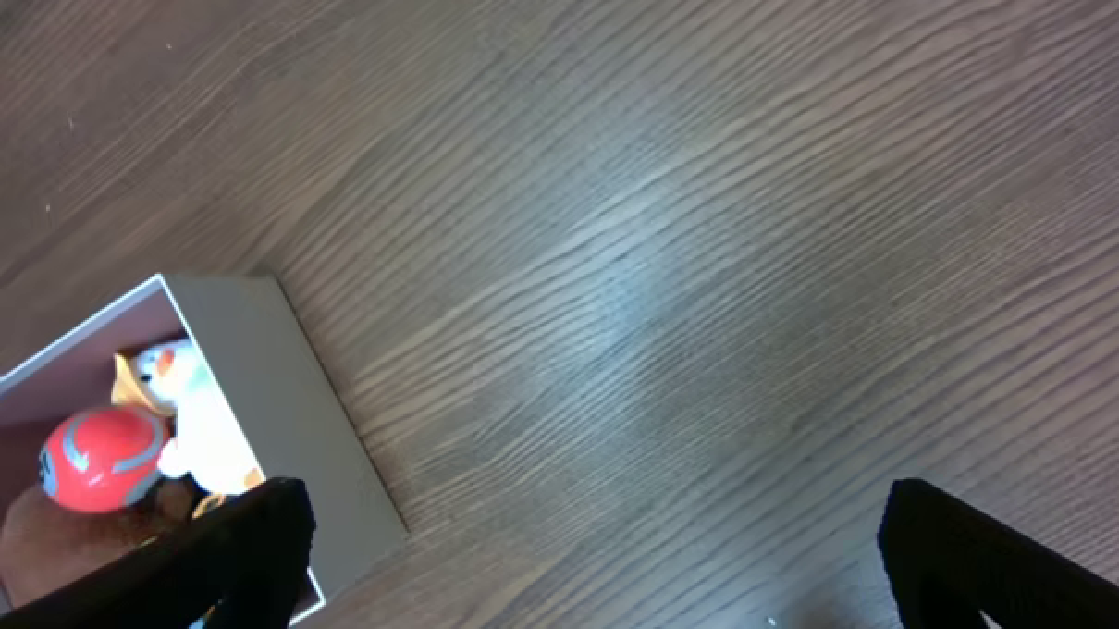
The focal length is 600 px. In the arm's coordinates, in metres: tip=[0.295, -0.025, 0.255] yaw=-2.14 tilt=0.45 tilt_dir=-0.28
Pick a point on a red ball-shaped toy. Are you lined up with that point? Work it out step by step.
Red ball-shaped toy: at (100, 452)
Going straight down, the gripper lands at: (650, 355)
Offset right in the image ≈ -0.292 m
Offset up in the image ≈ -0.049 m
Image right, in the arm's axes = (cos(yaw), sin(yaw)) = (cos(-2.14), sin(-2.14)) = (-0.539, -0.842)
Image up, in the arm's axes = (-sin(yaw), cos(yaw)) = (0.842, -0.539)
Move = offset right · image right + offset up · image up = -0.292 · (-0.539, -0.842) + (-0.049) · (0.842, -0.539) = (0.116, 0.272) m
Target = tip + move = (0.295, -0.025) + (0.116, 0.272) = (0.411, 0.247) m
Length of the move = √(0.116² + 0.272²) = 0.296 m
Lined up (within 0.02 m)? 0.296 ≥ 0.02, so no
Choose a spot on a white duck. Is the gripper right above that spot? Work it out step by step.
White duck: at (208, 452)
Going straight down, the gripper lands at: (650, 355)
Offset right in the image ≈ -0.239 m
Offset up in the image ≈ -0.051 m
Image right, in the arm's axes = (cos(yaw), sin(yaw)) = (cos(-2.14), sin(-2.14)) = (-0.539, -0.842)
Image up, in the arm's axes = (-sin(yaw), cos(yaw)) = (0.842, -0.539)
Move = offset right · image right + offset up · image up = -0.239 · (-0.539, -0.842) + (-0.051) · (0.842, -0.539) = (0.086, 0.229) m
Target = tip + move = (0.295, -0.025) + (0.086, 0.229) = (0.381, 0.204) m
Length of the move = √(0.086² + 0.229²) = 0.245 m
Lined up (within 0.02 m)? 0.245 ≥ 0.02, so no
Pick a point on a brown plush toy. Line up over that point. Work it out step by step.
Brown plush toy: at (60, 542)
Going straight down, the gripper lands at: (650, 355)
Offset right in the image ≈ -0.321 m
Offset up in the image ≈ -0.101 m
Image right, in the arm's axes = (cos(yaw), sin(yaw)) = (cos(-2.14), sin(-2.14)) = (-0.539, -0.842)
Image up, in the arm's axes = (-sin(yaw), cos(yaw)) = (0.842, -0.539)
Move = offset right · image right + offset up · image up = -0.321 · (-0.539, -0.842) + (-0.101) · (0.842, -0.539) = (0.088, 0.325) m
Target = tip + move = (0.295, -0.025) + (0.088, 0.325) = (0.383, 0.300) m
Length of the move = √(0.088² + 0.325²) = 0.337 m
Lined up to begin with (within 0.02 m)? 0.337 ≥ 0.02, so no
